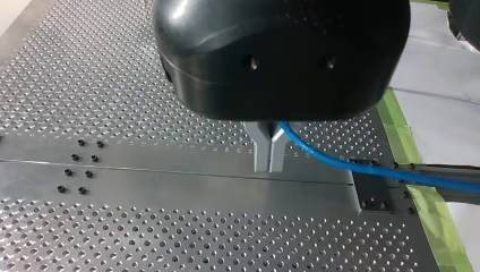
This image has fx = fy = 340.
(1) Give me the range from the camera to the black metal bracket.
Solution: 21.7 inches
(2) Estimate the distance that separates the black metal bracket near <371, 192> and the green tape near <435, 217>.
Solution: 3.9 inches
